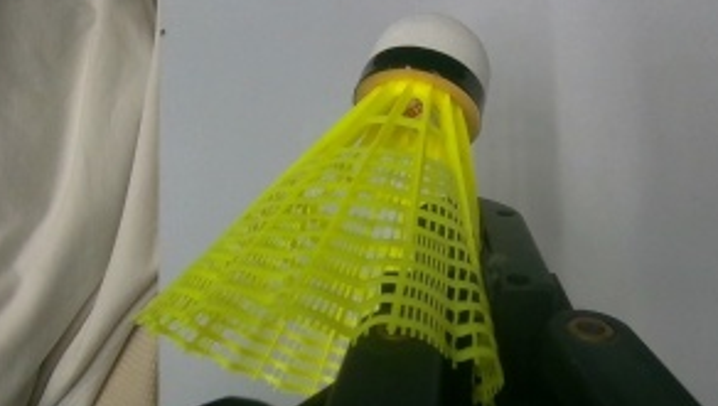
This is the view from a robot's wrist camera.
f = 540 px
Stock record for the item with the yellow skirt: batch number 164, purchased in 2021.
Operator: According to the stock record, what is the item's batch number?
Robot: 164
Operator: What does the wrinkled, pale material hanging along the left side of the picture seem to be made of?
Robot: Cloth or fabric
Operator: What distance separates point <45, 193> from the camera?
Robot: 24.1 centimetres
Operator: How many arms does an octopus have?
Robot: Eight
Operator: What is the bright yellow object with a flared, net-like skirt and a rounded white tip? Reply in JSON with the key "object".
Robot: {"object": "shuttlecock"}
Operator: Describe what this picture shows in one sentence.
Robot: A yellow and white badminton shuttlecock is seen up close beside dark gripper parts, with a plain grey surface behind it and pale draped fabric on the left.
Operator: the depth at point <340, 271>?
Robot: 7.8 centimetres
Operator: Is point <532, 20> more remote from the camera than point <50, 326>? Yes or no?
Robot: no
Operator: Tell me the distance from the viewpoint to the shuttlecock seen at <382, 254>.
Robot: 7.8 centimetres
